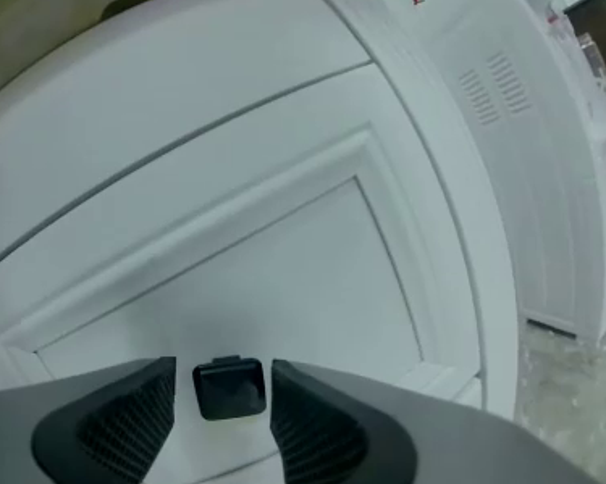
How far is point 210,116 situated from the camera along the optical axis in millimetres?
101

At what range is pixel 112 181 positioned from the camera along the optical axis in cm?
8.6

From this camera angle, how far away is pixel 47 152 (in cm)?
7.1

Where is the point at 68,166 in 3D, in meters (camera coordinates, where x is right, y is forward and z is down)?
(-0.106, 0.077, -0.037)

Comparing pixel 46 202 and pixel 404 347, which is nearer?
pixel 46 202

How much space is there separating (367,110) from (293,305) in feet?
0.362

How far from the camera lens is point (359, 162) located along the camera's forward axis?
0.419ft

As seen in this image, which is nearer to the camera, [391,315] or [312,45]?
[312,45]

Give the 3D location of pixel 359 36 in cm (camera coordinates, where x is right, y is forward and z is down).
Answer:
(4.2, 12.6, -12.0)

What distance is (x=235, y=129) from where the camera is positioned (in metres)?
0.104

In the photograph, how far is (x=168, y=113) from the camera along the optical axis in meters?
0.093

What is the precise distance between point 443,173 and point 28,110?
0.781 feet

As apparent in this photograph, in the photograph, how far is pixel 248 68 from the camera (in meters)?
0.106

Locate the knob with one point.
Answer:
(230, 388)

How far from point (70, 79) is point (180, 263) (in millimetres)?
114

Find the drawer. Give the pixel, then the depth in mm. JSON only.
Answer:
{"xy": [199, 221], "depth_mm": 101}

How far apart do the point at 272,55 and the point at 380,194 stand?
9.1 centimetres

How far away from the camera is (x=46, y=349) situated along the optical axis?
7.5 cm
